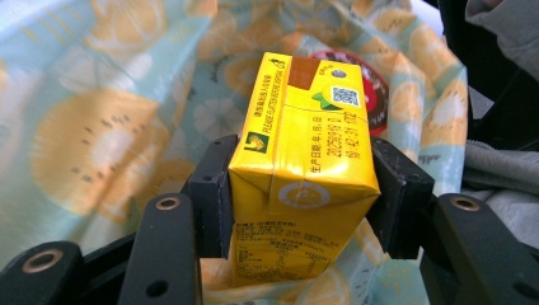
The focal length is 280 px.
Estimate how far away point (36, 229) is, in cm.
8.4
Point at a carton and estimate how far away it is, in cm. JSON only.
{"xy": [305, 115], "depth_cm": 8.4}
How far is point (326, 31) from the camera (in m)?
0.20
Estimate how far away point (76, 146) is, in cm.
9.2
